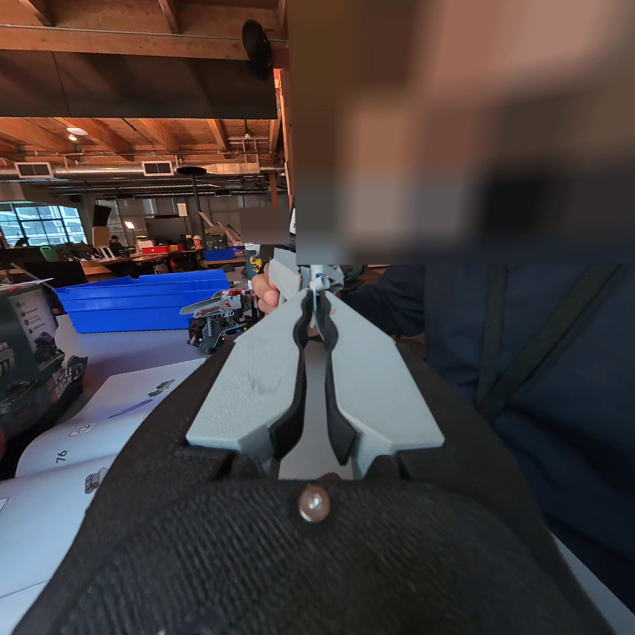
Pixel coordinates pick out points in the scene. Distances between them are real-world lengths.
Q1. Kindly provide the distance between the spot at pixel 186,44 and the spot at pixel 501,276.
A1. 4.480 m

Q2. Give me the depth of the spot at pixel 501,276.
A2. 0.245 m

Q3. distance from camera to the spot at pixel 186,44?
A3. 3.039 m

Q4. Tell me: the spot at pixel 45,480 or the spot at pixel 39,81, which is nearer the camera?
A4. The spot at pixel 45,480

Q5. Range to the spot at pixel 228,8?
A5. 3.007 m

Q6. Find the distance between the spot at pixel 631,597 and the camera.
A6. 0.186 m

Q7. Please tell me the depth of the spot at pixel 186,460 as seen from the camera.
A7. 0.060 m

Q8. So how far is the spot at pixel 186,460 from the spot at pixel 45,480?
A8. 0.228 m

